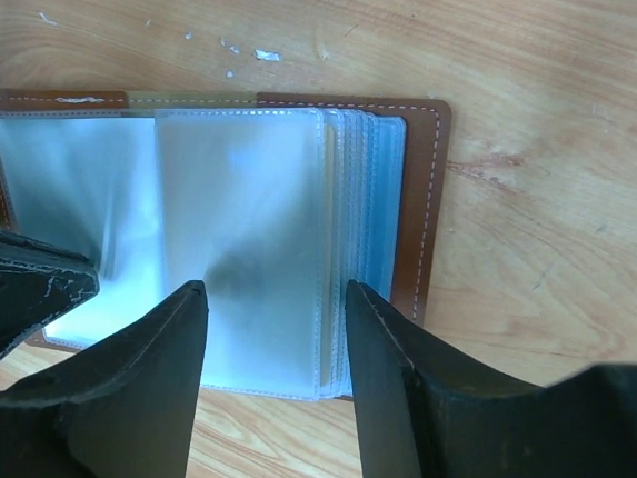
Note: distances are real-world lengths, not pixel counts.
Between the spot at (x=259, y=364) and the spot at (x=322, y=342), how far is it?
0.024 metres
Distance of the spot at (x=259, y=364) from the lens?
1. 0.255 metres 2. 0.159 metres
2
How far away from the viewer does the spot at (x=111, y=244) sit?
1. 0.104 metres 2. 0.162 metres 3. 0.395 metres 4. 0.253 metres
2
Less than 0.1 metres from the camera: is that where the spot at (x=506, y=103) is?
1. Yes 2. No
2
